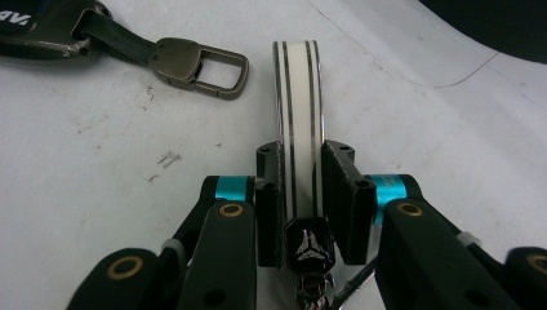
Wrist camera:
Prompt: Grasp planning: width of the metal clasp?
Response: 20 mm

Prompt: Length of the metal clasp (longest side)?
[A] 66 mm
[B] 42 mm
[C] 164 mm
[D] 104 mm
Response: B

